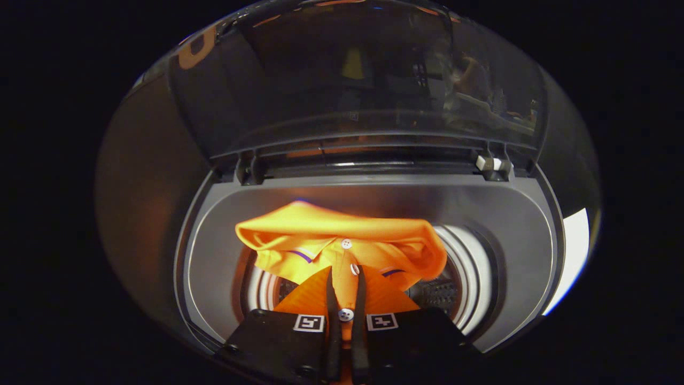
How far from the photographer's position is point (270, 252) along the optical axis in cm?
15.5

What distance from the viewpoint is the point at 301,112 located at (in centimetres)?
16.9
